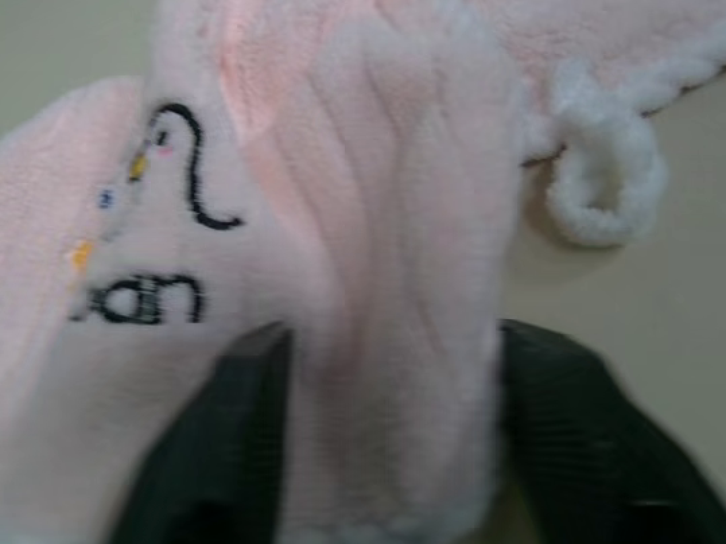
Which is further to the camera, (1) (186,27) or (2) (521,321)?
(1) (186,27)

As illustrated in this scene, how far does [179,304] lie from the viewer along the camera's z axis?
10.5cm

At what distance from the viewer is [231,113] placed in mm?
129

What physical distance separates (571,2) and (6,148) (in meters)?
0.15

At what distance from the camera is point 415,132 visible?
10.3 cm

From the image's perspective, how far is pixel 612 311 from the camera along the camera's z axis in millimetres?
92

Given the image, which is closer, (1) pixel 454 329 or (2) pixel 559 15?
(1) pixel 454 329

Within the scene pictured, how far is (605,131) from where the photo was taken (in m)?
0.10

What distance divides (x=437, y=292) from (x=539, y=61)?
5.9 cm

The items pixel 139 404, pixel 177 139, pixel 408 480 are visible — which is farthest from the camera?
pixel 177 139

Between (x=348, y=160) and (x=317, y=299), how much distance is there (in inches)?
1.19

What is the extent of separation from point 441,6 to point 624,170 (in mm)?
54

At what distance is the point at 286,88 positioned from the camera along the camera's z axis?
125 mm

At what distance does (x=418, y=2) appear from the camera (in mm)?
121

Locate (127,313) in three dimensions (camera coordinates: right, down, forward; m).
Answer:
(-0.048, 0.008, 0.107)

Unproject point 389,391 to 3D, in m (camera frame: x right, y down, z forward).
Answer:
(0.004, 0.019, 0.082)

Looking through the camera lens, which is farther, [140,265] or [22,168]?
[22,168]

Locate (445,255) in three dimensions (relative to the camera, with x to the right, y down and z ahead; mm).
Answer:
(14, -3, 90)

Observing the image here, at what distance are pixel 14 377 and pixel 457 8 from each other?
13.7 cm

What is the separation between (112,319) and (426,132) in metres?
0.07

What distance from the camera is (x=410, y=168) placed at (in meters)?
0.10

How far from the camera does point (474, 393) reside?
0.08 m

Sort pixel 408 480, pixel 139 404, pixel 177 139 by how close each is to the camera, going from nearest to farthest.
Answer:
pixel 408 480, pixel 139 404, pixel 177 139
